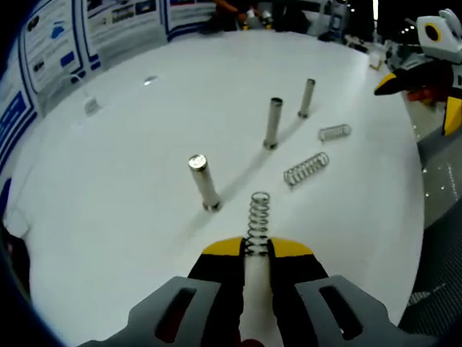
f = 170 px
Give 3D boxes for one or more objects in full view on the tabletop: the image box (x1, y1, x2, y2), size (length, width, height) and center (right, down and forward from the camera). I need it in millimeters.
1. metal pin: [188, 155, 222, 212]; [15, 10, 59]; [-18, 11, 122] mm

